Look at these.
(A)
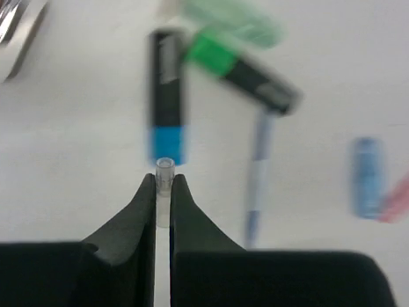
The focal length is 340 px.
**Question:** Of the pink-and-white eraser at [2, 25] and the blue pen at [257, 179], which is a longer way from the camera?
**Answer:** The blue pen is further away.

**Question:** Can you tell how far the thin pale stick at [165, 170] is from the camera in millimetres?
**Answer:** 141 millimeters from the camera.

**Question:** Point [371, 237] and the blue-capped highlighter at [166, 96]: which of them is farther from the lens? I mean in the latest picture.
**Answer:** Point [371, 237], by depth.

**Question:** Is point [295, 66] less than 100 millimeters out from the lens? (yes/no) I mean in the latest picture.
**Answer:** No.

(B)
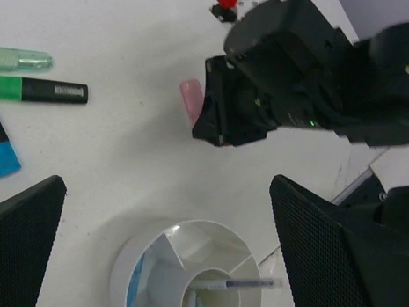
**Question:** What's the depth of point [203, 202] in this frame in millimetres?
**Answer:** Looks like 459 millimeters.

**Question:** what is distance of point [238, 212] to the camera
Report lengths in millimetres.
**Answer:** It's about 482 millimeters away.

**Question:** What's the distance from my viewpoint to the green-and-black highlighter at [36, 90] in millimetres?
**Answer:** Estimated at 366 millimeters.

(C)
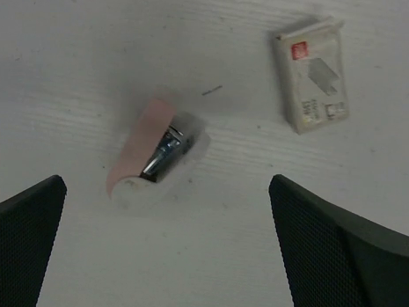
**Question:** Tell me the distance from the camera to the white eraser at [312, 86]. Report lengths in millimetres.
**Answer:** Maybe 188 millimeters.

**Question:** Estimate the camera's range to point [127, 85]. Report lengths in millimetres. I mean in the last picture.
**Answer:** Maybe 196 millimeters.

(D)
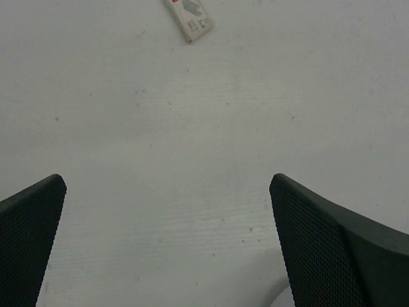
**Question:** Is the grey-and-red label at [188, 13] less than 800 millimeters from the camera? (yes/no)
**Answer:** Yes.

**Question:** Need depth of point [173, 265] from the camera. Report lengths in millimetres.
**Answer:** 377 millimeters, roughly.

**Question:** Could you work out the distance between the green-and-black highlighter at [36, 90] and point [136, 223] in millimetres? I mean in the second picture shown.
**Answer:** Close to 192 millimeters.

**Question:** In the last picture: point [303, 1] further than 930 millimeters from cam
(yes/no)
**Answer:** No.

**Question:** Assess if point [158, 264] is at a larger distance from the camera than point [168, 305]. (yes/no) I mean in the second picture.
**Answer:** Yes.

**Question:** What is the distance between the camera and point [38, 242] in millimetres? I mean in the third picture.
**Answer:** Looks like 122 millimeters.

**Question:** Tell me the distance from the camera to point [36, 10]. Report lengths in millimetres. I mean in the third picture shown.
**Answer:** I'd estimate 176 millimeters.

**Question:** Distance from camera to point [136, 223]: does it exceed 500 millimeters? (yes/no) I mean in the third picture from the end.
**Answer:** No.

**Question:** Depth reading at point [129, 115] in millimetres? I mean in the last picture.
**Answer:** Roughly 361 millimeters.

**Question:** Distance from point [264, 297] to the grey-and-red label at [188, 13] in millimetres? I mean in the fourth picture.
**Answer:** Estimated: 324 millimeters.

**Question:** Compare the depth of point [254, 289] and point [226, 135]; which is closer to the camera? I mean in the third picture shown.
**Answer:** Point [226, 135] is closer.

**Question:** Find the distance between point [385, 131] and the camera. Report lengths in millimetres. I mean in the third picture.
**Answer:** Estimated at 219 millimeters.

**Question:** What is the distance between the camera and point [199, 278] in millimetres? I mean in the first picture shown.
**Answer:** Roughly 37 millimeters.

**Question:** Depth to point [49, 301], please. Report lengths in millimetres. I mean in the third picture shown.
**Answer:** Roughly 258 millimeters.

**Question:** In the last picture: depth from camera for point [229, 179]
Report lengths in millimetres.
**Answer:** About 384 millimeters.

